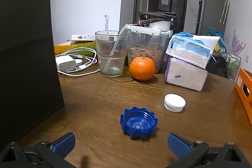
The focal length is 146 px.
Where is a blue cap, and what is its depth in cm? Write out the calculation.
Location: (138, 123)
Opposite edges: (120, 121), (156, 125)
Apparent size = √((156 - 120)² + (125 - 121)²) = 36 px
True size ≈ 5.4 cm
Depth = focal length · true size / apparent size = 146 · 5.4 / 36 = 21.9 cm
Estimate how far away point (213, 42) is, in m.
0.318
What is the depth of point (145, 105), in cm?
27.9
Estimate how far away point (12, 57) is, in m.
0.140
